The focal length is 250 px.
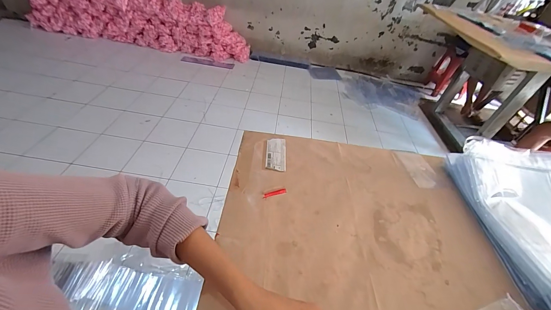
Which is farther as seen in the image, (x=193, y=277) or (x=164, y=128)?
(x=164, y=128)

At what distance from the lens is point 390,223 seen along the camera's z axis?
1.338ft

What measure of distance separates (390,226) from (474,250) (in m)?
0.135

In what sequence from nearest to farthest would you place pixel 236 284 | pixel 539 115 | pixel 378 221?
1. pixel 236 284
2. pixel 378 221
3. pixel 539 115

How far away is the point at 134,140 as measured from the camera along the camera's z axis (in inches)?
66.47

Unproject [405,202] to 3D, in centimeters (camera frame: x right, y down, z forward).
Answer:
(23.4, 8.6, 44.5)

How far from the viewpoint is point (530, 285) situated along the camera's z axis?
1.121 feet

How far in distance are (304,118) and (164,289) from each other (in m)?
1.645

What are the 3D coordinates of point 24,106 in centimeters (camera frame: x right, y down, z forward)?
(-174.9, -34.1, 171.8)

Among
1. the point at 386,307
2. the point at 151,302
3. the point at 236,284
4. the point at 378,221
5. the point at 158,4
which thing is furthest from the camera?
the point at 158,4

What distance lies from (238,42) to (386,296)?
2748mm

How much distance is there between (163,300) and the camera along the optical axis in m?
1.066

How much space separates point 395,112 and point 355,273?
238.8 centimetres

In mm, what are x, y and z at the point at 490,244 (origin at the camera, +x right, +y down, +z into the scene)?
(355, 147, 407)

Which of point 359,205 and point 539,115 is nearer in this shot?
point 359,205

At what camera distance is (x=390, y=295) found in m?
0.328

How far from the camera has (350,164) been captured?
50.4 cm

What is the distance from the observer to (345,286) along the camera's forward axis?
332 mm

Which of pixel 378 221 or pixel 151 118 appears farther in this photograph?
pixel 151 118

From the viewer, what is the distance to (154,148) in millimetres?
1702

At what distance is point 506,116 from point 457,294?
2.053 m

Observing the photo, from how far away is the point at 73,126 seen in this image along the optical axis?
1.690 metres

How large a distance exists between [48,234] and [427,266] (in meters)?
0.462
